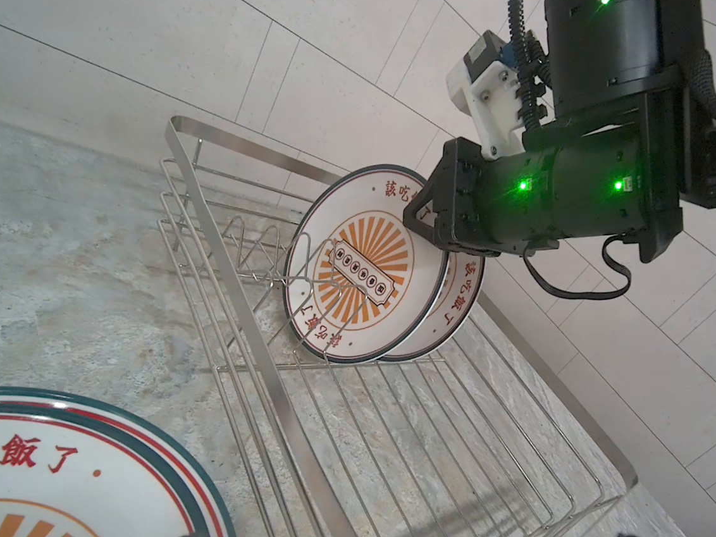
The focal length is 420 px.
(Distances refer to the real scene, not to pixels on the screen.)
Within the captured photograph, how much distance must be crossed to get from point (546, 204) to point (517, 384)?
41.9cm

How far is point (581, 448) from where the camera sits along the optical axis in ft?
1.819

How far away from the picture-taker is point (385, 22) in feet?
1.929

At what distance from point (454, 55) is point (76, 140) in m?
0.503

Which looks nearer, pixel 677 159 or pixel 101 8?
pixel 677 159

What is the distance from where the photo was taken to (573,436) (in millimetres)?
566

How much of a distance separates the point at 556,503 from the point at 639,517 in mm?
179

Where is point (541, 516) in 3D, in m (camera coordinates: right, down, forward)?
(0.192, 0.242, 0.399)

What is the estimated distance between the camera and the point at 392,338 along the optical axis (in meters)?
0.355

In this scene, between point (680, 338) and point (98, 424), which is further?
point (680, 338)

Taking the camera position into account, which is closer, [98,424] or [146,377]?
[98,424]

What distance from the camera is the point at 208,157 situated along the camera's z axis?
0.595 m

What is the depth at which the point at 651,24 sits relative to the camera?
0.656 feet

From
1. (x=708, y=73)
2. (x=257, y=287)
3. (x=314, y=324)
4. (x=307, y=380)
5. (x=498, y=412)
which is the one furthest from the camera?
(x=498, y=412)

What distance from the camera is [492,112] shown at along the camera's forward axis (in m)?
0.315

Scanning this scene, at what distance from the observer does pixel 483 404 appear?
0.509 metres

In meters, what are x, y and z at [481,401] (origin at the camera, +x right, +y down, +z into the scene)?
(0.159, 0.160, 0.510)

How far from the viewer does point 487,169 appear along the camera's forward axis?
0.968ft

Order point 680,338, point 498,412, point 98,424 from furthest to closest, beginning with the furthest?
point 680,338 → point 498,412 → point 98,424

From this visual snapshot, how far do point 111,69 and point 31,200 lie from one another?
0.579 ft

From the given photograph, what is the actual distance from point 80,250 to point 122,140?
8.35 inches

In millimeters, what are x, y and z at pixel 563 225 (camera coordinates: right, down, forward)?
(127, -24, 250)

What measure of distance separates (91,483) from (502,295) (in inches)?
31.75
